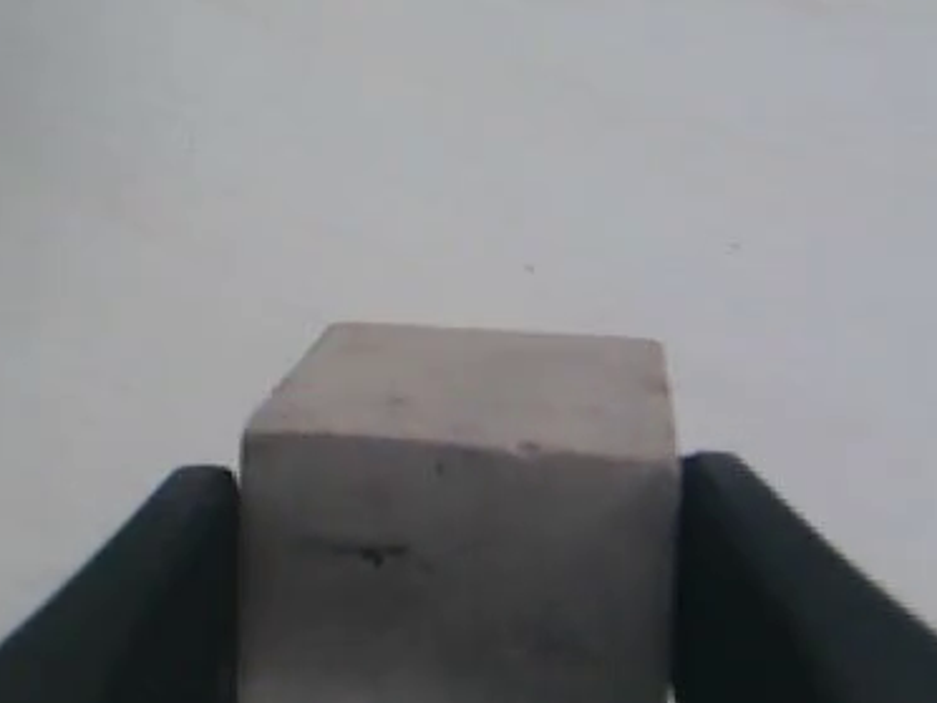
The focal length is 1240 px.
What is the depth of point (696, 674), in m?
0.10
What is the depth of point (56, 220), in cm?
24.5
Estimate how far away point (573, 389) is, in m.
0.12
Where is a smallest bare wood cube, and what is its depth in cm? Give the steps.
Location: (462, 490)
Endpoints: (243, 578), (671, 601)
Size in the image = √((671 - 243)² + (601 - 578)²) = 429 px
Real size ≈ 3.6 cm
Depth = focal length × real size / size in the image = 1240 × 3.6 / 429 = 10.4 cm
